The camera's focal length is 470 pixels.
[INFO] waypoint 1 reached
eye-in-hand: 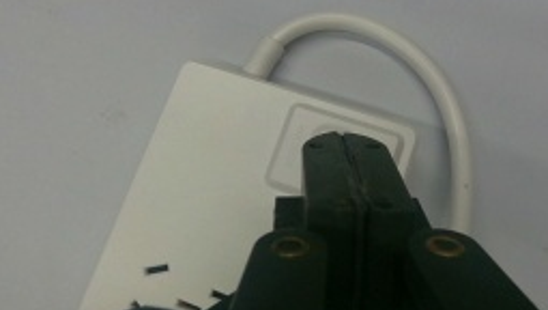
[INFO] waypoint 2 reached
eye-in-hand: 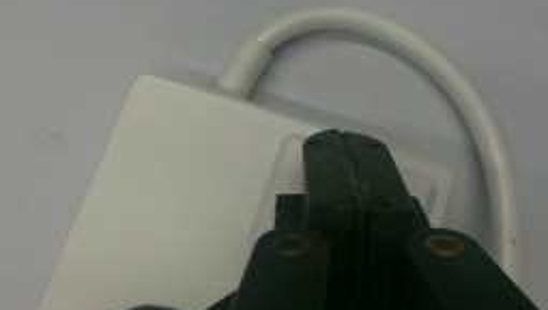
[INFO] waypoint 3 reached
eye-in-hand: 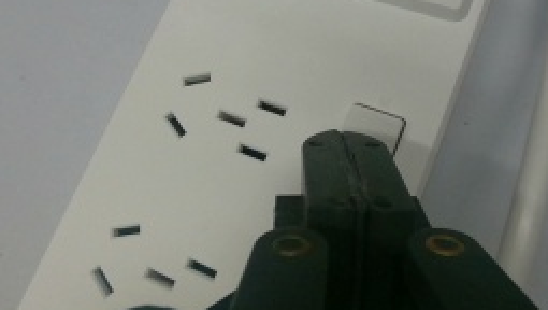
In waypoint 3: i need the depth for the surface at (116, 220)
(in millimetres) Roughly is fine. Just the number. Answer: 126
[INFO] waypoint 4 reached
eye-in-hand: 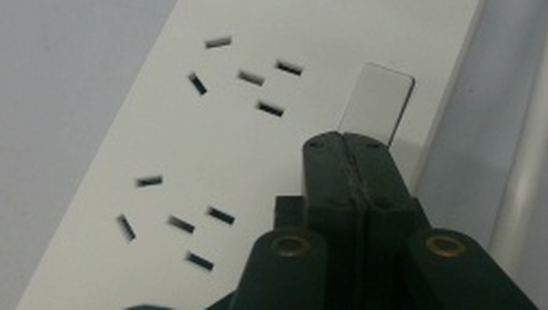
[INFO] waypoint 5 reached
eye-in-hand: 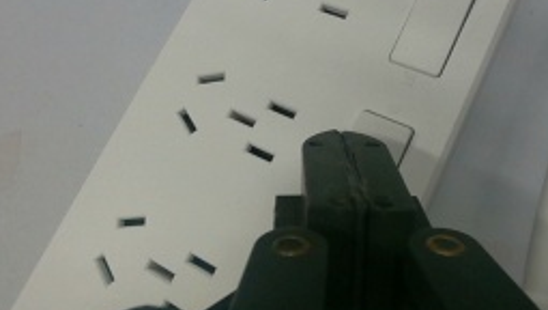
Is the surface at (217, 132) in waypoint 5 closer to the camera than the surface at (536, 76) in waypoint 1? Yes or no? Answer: yes
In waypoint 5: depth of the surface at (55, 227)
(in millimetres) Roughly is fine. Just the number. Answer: 163
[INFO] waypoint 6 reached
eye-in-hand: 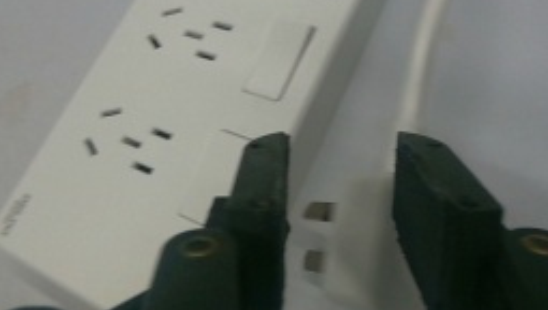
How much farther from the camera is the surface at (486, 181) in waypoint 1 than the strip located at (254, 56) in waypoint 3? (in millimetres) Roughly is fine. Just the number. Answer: 36
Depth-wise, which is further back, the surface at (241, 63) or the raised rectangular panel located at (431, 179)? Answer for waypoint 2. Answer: surface at (241, 63)
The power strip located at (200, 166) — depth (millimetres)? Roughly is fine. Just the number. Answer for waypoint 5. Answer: 127
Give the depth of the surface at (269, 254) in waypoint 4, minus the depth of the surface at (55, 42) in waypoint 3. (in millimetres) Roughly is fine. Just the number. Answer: -108
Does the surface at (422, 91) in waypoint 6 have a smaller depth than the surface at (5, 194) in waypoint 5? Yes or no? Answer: yes
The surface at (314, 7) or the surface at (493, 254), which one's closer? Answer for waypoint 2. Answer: surface at (493, 254)
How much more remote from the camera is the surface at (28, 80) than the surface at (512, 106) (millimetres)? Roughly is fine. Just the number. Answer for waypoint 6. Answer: 71
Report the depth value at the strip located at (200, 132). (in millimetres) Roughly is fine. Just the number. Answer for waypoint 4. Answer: 132
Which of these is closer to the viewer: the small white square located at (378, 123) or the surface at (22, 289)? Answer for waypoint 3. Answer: small white square located at (378, 123)
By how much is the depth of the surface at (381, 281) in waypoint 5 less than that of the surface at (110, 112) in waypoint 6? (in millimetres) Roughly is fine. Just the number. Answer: 94
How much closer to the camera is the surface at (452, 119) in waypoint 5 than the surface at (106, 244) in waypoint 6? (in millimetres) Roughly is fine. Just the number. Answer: 39
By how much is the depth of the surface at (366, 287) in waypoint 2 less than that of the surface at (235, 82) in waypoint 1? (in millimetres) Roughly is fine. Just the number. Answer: 84
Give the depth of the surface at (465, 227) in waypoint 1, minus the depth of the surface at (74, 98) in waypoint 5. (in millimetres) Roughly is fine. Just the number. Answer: -29
